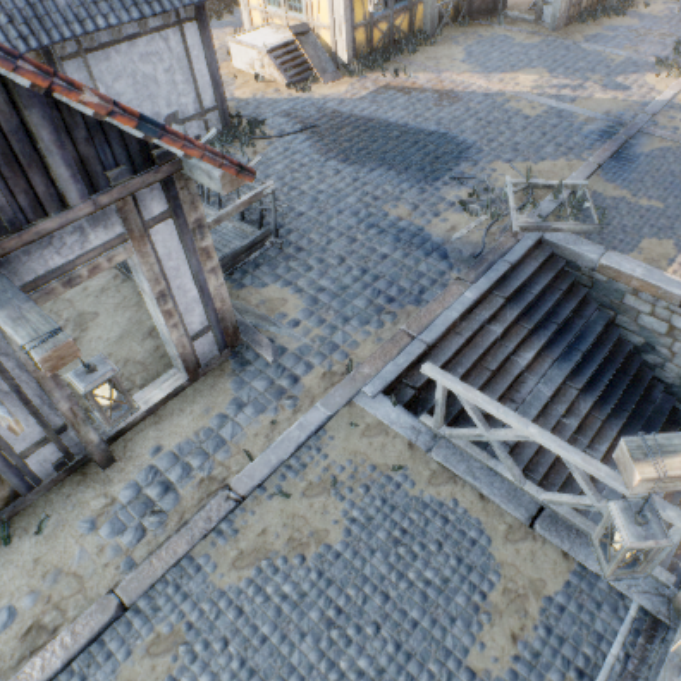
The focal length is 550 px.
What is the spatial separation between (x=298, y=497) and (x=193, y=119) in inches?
326

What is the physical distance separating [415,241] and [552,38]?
10778 millimetres

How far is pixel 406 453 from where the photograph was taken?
6557 mm

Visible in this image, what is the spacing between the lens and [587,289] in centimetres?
918

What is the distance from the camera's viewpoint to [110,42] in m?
9.76

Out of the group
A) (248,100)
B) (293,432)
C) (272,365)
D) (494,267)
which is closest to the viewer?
(293,432)

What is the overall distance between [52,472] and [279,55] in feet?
38.5

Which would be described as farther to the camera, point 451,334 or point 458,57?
point 458,57

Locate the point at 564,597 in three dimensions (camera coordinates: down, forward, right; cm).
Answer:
(248, 534, 220)

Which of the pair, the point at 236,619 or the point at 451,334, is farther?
the point at 451,334

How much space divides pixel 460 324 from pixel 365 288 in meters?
1.58

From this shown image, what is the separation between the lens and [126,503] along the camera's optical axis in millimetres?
6473

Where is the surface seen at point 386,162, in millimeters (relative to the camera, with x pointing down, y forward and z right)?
(-3711, 11137, 991)

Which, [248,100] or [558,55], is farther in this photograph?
[558,55]

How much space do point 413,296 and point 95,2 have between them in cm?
686

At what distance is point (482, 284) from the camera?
27.5 ft

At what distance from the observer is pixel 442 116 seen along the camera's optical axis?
12.4 m

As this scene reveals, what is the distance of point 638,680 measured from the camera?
15.8 feet

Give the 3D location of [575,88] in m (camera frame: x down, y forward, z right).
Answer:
(-6.35, 13.02, 5.94)

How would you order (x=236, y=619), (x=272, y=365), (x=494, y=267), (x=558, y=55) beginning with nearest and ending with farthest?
(x=236, y=619) < (x=272, y=365) < (x=494, y=267) < (x=558, y=55)

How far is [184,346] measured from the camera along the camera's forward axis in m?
7.09

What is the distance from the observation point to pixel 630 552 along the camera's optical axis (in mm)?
3307

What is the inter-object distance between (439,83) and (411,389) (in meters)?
9.79
